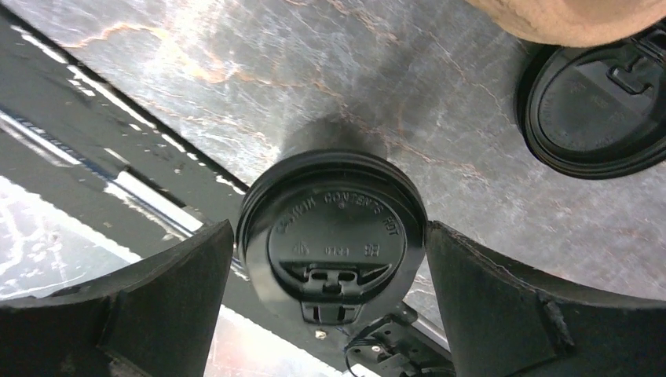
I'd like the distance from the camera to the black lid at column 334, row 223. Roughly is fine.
It's roughly 0.14 m from the lens.
